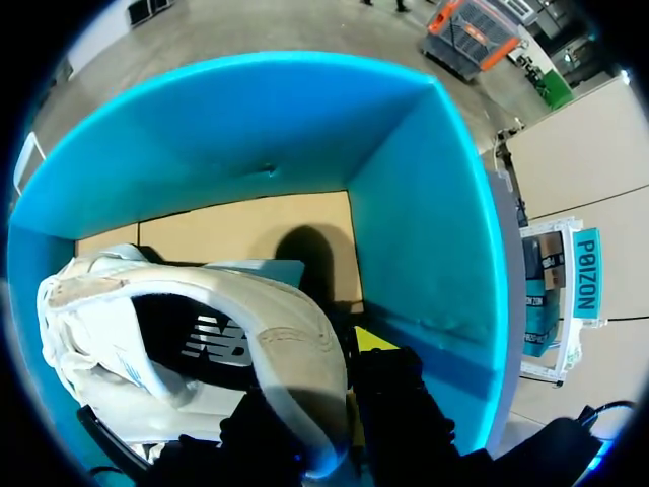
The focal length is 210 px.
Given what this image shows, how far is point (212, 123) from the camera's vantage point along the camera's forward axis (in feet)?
0.229

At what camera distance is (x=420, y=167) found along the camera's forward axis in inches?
3.50

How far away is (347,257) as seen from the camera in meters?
0.188

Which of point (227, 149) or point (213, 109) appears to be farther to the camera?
point (227, 149)

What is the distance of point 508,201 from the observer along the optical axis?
0.914 feet

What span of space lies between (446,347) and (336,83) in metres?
0.124

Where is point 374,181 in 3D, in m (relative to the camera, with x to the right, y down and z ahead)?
(0.024, -0.046, 0.137)

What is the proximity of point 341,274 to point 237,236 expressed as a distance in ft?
0.312

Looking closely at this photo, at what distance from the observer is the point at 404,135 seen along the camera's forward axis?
3.72 inches

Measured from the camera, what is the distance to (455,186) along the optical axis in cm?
7.1

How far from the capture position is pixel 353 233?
192mm

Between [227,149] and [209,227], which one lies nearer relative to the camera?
[227,149]

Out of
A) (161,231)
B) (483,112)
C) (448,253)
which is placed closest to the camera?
(448,253)

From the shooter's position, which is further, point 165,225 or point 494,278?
point 165,225

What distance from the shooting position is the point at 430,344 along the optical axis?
0.319 ft

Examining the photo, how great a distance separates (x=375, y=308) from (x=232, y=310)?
12.0 cm

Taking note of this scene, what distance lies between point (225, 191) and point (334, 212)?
0.311ft

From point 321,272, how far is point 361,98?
5.42 inches

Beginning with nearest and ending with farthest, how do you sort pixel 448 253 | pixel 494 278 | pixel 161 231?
pixel 494 278
pixel 448 253
pixel 161 231

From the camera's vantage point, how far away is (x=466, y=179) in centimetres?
6.4

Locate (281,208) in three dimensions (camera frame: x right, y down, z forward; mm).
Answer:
(-49, -35, 177)

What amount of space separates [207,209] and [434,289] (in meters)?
0.182

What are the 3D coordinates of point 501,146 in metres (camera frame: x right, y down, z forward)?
(1.651, -1.044, 1.506)
